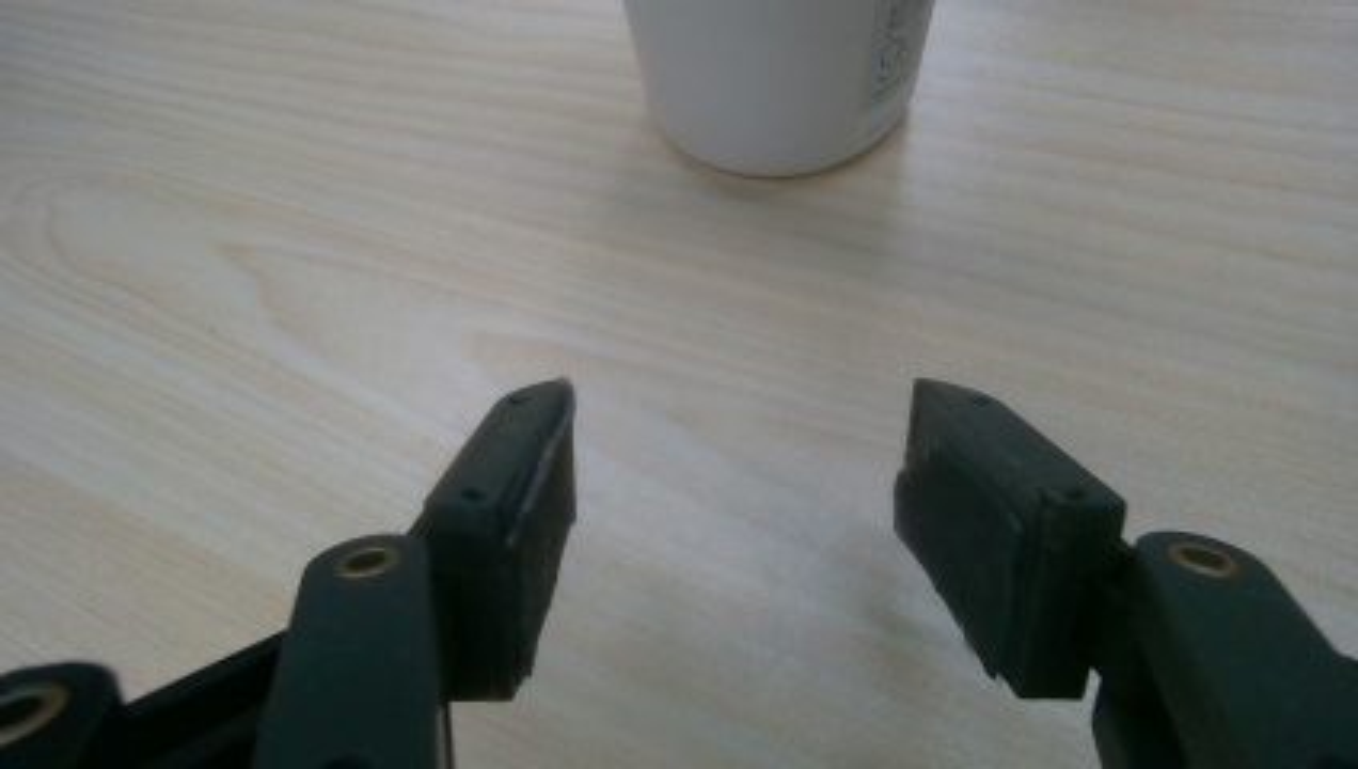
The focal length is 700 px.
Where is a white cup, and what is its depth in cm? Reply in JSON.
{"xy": [779, 75], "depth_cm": 14.8}
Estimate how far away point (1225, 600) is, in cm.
6.0
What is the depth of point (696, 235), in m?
0.173
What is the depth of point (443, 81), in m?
0.214
